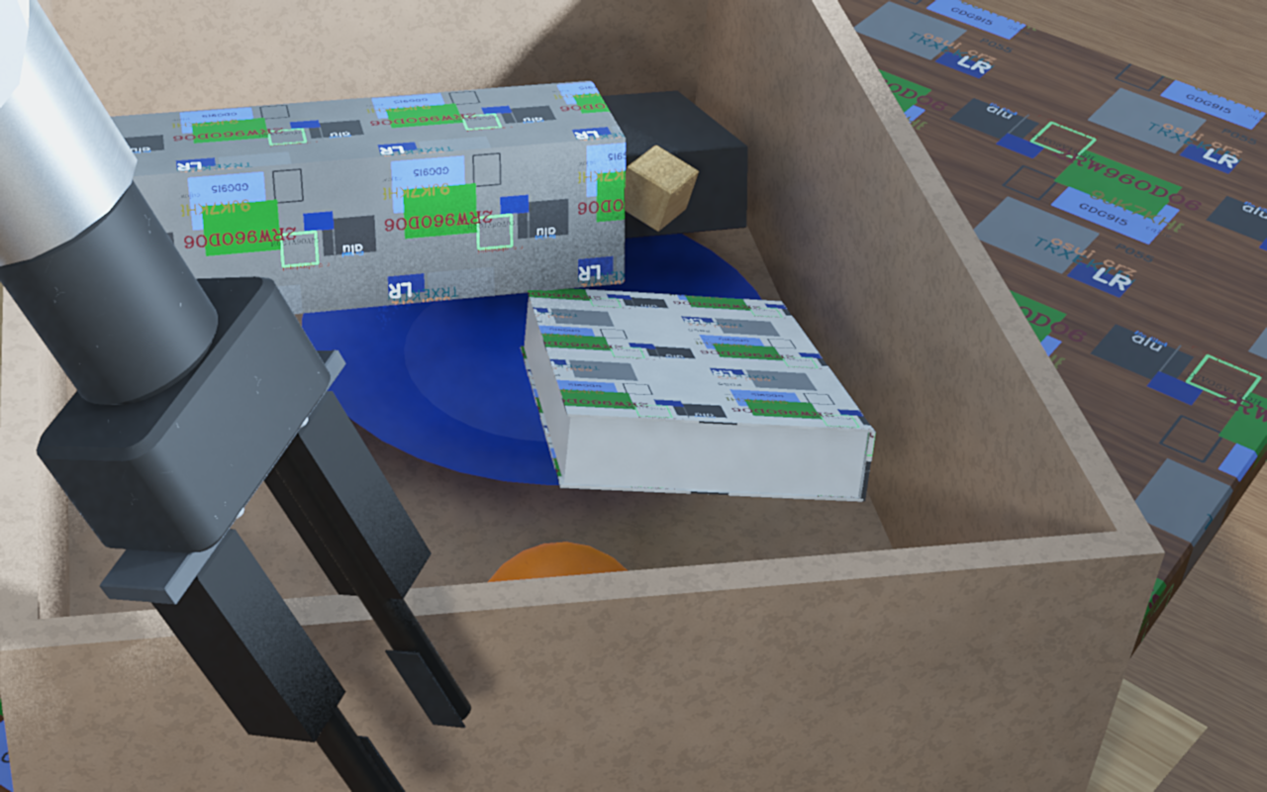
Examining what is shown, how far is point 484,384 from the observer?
1059mm

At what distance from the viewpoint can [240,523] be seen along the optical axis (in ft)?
3.178

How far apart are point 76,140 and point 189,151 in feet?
1.342

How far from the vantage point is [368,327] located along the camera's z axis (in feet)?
3.533

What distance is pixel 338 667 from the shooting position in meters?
0.702

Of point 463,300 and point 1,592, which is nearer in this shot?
point 1,592

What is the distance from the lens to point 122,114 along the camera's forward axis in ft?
3.996

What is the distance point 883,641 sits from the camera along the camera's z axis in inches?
29.60

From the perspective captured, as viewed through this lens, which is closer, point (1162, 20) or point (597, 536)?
point (597, 536)

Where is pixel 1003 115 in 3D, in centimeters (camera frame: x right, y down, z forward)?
(23.2, -17.6, 133.3)

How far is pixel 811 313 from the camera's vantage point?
1096 mm

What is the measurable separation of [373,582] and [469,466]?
0.371 m

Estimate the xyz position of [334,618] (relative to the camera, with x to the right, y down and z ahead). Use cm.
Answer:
(-9.7, 7.2, 69.1)

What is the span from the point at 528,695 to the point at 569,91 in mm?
334

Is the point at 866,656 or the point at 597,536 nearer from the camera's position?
the point at 866,656

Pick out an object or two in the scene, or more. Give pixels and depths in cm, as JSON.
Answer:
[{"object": "book", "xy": [690, 397], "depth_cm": 81.9}]

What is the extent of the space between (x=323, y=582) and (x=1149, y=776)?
14.49 inches

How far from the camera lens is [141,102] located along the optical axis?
1.216m
